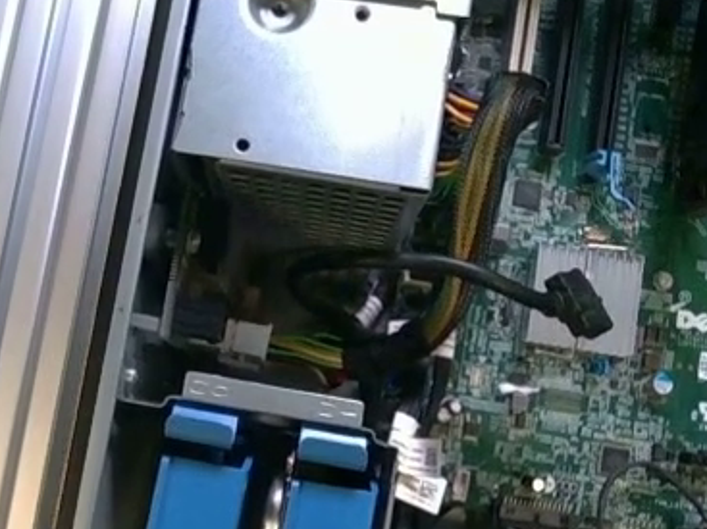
Input: Give an estimate of the distance between the point at <359, 181> and the disk at <338, 514>. (in cm) No need to be exact. Answer in JSON.
Output: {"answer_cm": 8}
Input: Tell me the distance between the camera and the point at <164, 72>. (in cm) No need to be exact. Answer in JSON.
Output: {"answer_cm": 18}
Input: Which one is deeper in the image, the point at <617, 368> or the point at <224, 158>? Answer in JSON.
Output: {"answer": "point at <617, 368>"}
Input: does the camera sit more than 25 cm from the point at <330, 445>
Answer in JSON.
Output: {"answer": false}
Input: how far away is the disk at <338, 514> from the camera in this shot
(in cm) No need to be exact. Answer in JSON.
Output: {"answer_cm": 18}
